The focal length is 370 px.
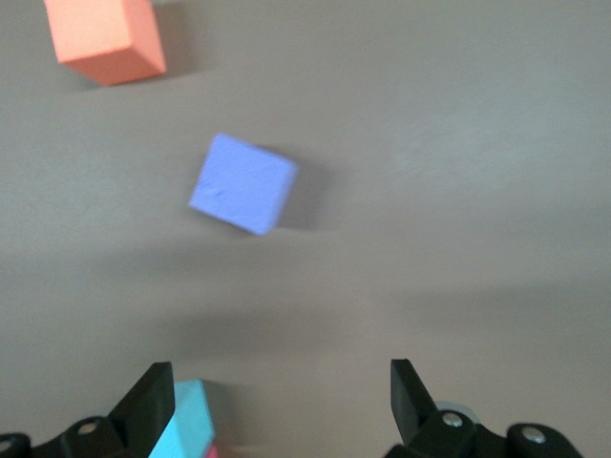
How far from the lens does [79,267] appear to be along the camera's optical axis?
1.161 feet

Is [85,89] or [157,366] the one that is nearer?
[157,366]

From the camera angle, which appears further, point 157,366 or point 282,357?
point 282,357

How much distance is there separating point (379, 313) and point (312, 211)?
113mm

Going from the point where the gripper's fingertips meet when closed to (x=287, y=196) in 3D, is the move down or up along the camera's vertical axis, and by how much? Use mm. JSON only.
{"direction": "up", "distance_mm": 91}

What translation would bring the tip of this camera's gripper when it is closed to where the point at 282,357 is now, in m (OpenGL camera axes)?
(-0.014, -0.061, -0.188)

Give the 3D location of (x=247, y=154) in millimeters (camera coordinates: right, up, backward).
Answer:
(-44, 56, -271)

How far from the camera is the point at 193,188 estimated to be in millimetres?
341

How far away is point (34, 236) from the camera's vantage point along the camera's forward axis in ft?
1.16

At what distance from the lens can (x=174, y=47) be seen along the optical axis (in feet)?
1.09

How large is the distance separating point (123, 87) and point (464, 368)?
410 millimetres

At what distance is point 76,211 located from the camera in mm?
350

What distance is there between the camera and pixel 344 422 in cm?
35.5

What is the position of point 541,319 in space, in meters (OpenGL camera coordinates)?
(0.214, -0.081, -0.335)

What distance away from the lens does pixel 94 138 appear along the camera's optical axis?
1.125ft

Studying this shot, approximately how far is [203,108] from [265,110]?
5.7 cm

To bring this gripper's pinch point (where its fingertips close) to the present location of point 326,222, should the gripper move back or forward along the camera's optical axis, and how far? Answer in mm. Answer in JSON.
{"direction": "forward", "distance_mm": 175}

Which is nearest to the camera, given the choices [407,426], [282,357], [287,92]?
[407,426]

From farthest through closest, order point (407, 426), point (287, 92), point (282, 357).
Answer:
point (282, 357) → point (287, 92) → point (407, 426)

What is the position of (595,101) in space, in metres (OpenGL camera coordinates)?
(0.248, 0.111, -0.316)

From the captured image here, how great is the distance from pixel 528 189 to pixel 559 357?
158 mm

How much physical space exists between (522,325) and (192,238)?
1.037 feet

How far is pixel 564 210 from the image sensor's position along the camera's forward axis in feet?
1.07

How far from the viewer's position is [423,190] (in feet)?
1.09

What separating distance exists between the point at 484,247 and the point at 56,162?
40.6 cm

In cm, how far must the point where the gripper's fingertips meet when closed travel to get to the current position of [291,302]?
18.3
